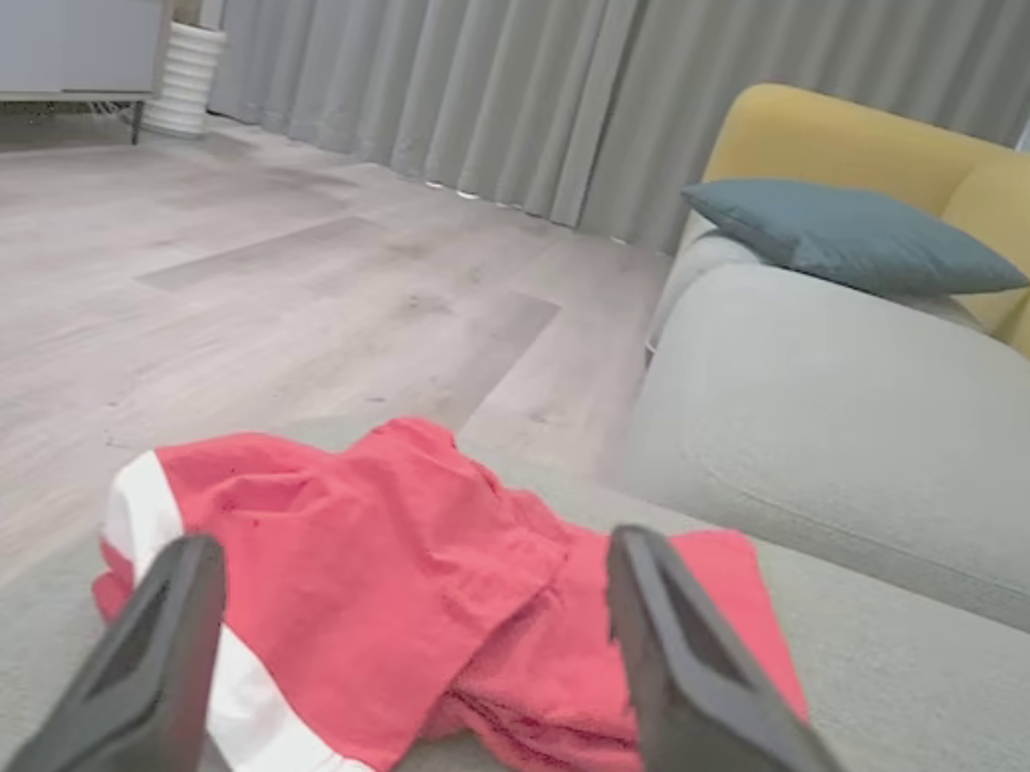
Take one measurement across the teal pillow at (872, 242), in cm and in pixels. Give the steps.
True size ≈ 63.6 cm
Endpoints: (688, 188), (1025, 287)
Size in the image = sqrt((1025 - 688)^2 + (287 - 188)^2) = 351 px
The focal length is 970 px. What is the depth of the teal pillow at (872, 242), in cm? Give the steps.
Distance = focal length * true size / size in the image = 970 * 63.6 / 351 = 175.8 cm
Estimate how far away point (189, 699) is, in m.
0.088
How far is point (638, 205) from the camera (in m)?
3.735
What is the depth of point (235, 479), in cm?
35.0
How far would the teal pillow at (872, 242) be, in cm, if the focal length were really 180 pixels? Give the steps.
Distance = focal length * true size / size in the image = 180 * 63.6 / 351 = 32.6 cm
